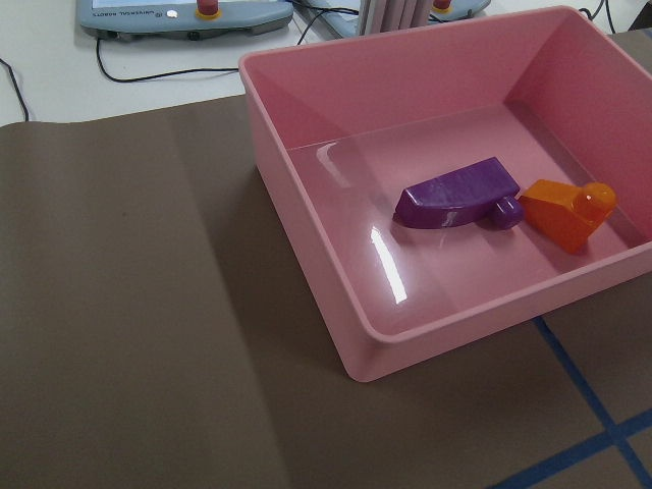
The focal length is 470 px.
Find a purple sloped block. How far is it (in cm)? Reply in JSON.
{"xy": [479, 191], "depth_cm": 38.9}
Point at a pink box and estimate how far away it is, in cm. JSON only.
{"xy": [363, 117], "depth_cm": 44.5}
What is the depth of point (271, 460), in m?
0.29
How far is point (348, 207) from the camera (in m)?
0.41
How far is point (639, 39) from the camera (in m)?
0.61
